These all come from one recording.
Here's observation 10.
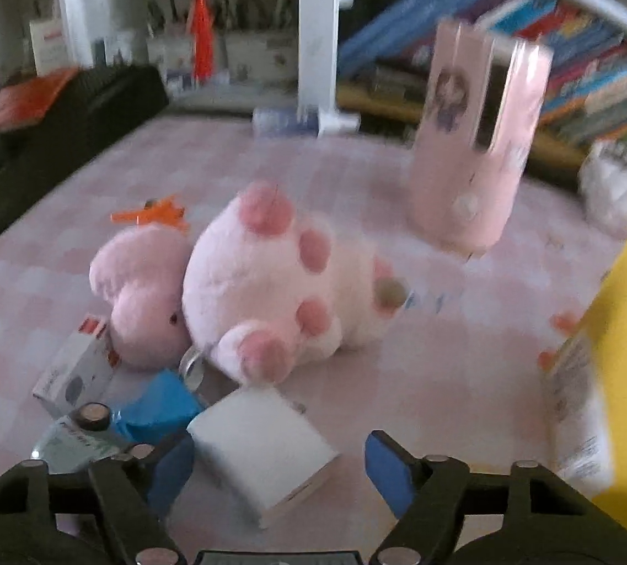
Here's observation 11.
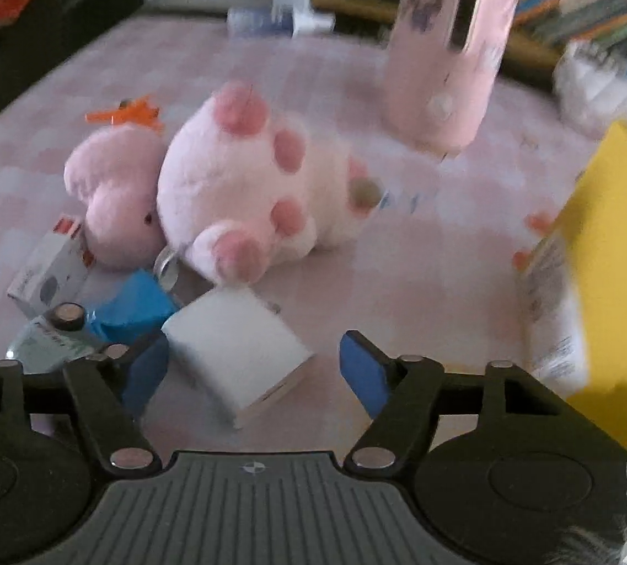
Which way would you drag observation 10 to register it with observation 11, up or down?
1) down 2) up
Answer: 2)
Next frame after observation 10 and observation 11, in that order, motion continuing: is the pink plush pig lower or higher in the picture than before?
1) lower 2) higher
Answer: 2)
